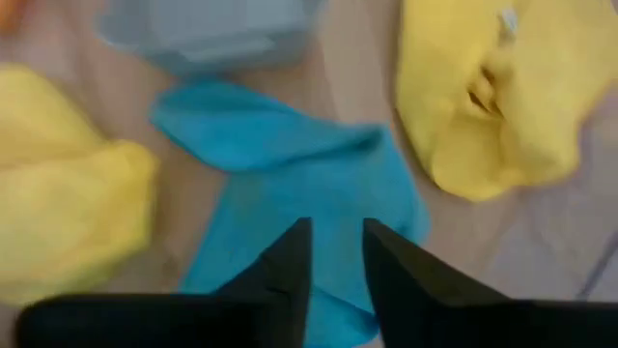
In this picture, the towel at x=507, y=72 is positioned, with respect to the blue cloth at x=314, y=168, to the right.
The way the towel at x=507, y=72 must go, vertically in the frame, to land at the blue cloth at x=314, y=168 is down.
